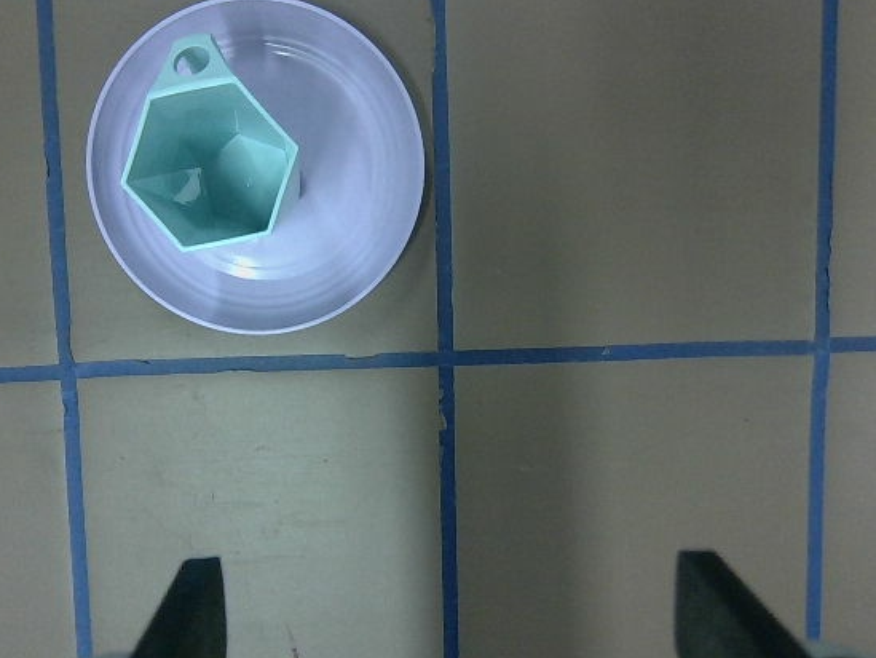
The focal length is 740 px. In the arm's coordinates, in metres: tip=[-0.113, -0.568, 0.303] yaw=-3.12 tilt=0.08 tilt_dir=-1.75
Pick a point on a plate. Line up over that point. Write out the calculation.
Plate: pixel (313, 71)
Where the gripper would land: (403, 377)
Error right in the picture ~ -0.052 m
Error up in the picture ~ 0.191 m
Picture right, in the arm's axes = (cos(yaw), sin(yaw)) = (cos(-3.12), sin(-3.12)) = (-1.000, -0.022)
Picture up, in the arm's axes = (-sin(yaw), cos(yaw)) = (0.022, -1.000)
Move = error right * picture right + error up * picture up = -0.052 * (-1.000, -0.022) + 0.191 * (0.022, -1.000) = (0.056, -0.190) m
Goal = tip + move = (-0.113, -0.568) + (0.056, -0.190) = (-0.057, -0.758) m
Length of the move = sqrt(0.056**2 + (-0.190)**2) = 0.198 m
Lined up before moving (within 0.02 m)? 0.198 >= 0.02, so no
